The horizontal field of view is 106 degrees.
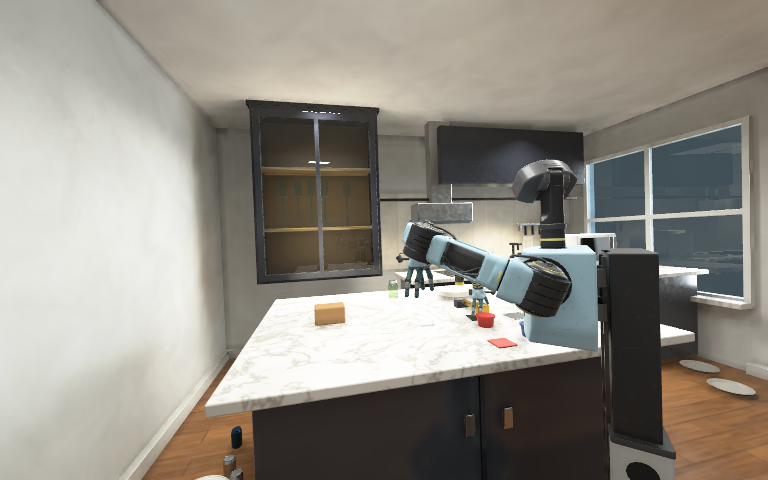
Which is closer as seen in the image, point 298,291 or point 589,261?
point 589,261

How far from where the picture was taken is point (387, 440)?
3.433ft

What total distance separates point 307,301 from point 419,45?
1.981m

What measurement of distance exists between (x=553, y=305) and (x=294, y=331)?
1.211 meters

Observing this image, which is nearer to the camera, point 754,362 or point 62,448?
point 62,448

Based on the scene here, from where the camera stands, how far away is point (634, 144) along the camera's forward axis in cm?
355.3

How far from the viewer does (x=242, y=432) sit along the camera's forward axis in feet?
6.869

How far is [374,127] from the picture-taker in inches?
116.81

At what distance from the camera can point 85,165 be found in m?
1.451

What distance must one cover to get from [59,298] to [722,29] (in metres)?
4.163

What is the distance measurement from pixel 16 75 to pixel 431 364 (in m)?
1.924

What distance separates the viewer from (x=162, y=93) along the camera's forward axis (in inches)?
87.66

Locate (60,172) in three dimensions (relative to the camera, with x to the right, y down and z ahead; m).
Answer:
(-1.451, -0.303, 1.307)

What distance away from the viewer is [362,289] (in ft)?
12.498

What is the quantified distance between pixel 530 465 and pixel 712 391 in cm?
244.6

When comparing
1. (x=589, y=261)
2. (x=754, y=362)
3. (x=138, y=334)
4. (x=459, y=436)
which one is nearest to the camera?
(x=589, y=261)

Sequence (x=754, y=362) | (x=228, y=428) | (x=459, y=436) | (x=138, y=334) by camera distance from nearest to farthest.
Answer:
(x=459, y=436)
(x=138, y=334)
(x=228, y=428)
(x=754, y=362)

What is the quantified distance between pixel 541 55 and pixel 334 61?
157.1cm

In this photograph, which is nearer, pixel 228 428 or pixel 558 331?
pixel 558 331

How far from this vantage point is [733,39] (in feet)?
6.908

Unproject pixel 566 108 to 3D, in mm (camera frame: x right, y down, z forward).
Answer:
(2014, -1451, 3215)

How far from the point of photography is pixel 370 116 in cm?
295.6

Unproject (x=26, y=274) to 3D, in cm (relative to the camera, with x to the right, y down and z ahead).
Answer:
(-139.4, 13.5, 113.7)
